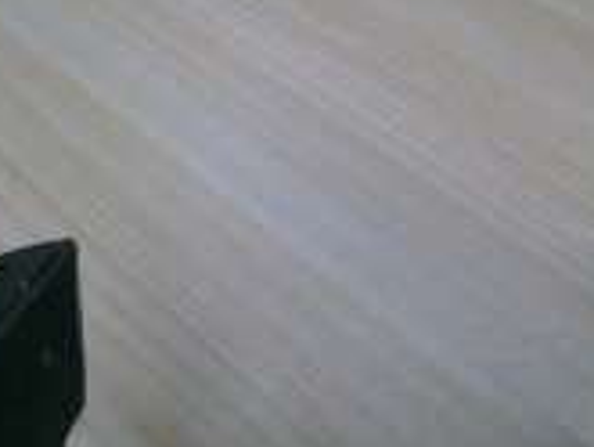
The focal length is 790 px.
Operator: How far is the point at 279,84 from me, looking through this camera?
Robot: 16 cm or so.
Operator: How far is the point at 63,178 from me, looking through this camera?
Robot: 15 cm or so.
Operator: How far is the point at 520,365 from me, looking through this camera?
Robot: 13 cm or so.
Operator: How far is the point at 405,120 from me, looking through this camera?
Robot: 16 cm or so.
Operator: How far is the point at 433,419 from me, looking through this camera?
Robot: 12 cm or so.
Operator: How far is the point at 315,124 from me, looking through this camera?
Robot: 16 cm or so.
